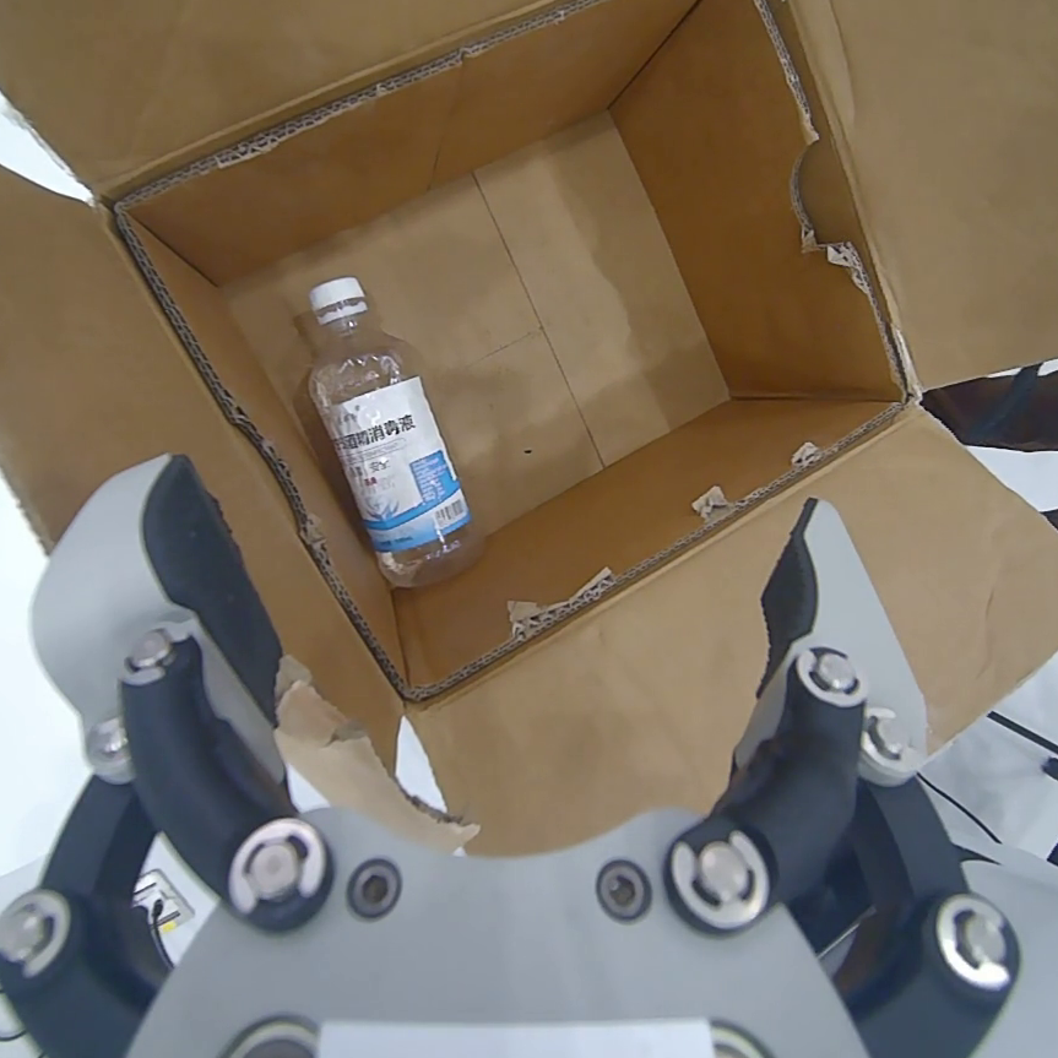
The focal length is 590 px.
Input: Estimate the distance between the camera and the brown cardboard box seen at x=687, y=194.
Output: 0.373 metres.
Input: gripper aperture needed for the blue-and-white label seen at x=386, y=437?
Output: About 0.058 metres.
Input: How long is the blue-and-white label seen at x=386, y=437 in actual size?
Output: Roughly 0.091 metres at its longest.
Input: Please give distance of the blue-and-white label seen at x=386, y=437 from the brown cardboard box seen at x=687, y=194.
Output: I'd say 0.248 metres.
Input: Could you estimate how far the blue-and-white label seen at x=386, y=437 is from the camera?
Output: I'd estimate 0.326 metres.
